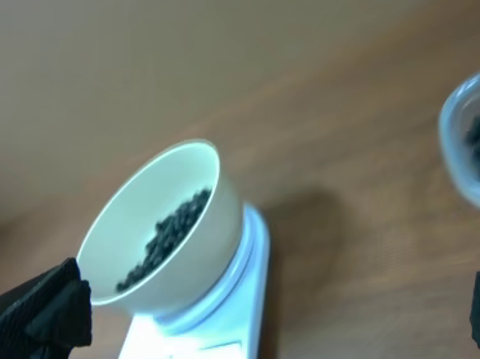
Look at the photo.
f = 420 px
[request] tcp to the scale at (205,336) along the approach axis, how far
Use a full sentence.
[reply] Along the tool axis, the scale at (205,336) sits beyond the tool tip by 16.9 cm.
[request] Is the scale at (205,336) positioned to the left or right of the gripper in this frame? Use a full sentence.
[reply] To bring the tool in line with the scale at (205,336), nudge it left.
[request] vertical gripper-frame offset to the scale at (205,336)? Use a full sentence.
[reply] In the wrist view, the vertical jog that puts the tool tip in line with the scale at (205,336) is 21.9 cm down.
